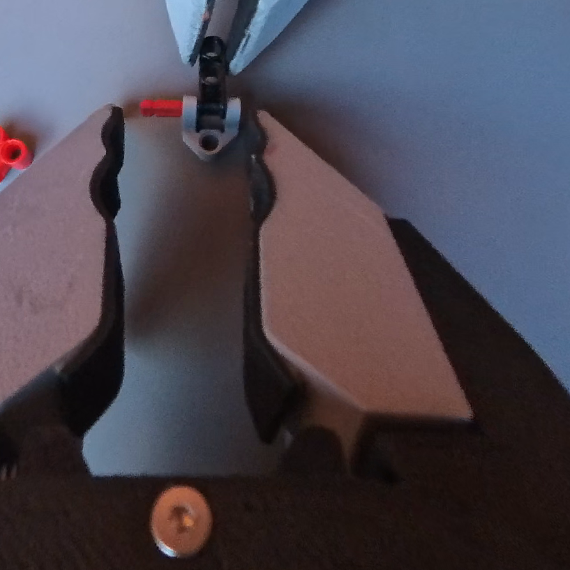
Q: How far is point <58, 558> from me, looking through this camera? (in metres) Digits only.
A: 0.051
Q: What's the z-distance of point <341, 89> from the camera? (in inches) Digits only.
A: 6.1
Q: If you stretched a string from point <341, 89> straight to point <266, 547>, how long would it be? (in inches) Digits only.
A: 5.1
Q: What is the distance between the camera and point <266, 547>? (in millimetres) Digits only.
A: 56
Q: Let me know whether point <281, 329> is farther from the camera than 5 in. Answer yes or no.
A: no
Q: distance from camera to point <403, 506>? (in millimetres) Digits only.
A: 61
